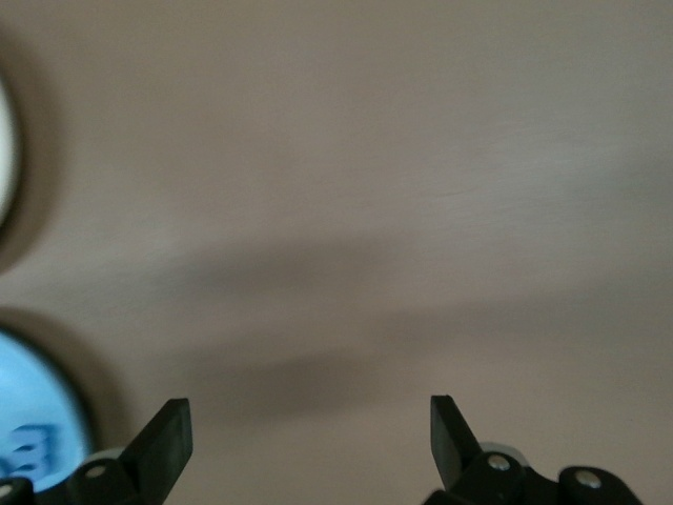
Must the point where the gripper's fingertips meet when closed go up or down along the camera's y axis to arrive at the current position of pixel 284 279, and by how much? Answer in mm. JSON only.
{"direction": "up", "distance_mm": 44}

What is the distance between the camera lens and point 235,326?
264 millimetres

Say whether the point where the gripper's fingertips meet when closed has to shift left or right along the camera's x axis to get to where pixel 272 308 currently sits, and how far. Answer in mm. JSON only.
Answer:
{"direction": "left", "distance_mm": 32}

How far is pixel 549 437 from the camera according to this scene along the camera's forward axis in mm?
251

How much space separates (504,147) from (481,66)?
0.05 meters

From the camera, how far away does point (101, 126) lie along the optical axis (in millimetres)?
264

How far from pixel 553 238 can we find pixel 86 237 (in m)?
0.30

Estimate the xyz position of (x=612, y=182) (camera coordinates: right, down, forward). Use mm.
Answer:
(162, -43, 239)

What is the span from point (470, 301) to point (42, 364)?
0.29 m

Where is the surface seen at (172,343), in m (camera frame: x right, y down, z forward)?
(-0.110, 0.059, 0.269)

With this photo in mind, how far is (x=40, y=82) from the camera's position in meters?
0.27

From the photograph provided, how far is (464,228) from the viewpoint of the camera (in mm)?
248

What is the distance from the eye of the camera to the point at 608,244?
0.793 feet

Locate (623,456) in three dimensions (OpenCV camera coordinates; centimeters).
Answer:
(17.5, 12.4, 24.8)

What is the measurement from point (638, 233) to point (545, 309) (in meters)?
0.07

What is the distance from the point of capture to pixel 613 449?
0.25 meters

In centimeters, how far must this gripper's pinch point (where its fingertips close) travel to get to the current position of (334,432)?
11.4

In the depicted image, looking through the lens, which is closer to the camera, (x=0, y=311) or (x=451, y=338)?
(x=451, y=338)

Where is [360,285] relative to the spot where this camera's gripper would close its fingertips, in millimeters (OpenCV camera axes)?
(24, -40, 92)

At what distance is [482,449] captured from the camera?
115mm

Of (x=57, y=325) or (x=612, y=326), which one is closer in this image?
(x=612, y=326)

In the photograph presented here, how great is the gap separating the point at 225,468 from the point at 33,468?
0.425ft

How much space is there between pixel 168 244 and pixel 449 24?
222 millimetres

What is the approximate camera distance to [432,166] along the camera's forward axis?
24.8 centimetres
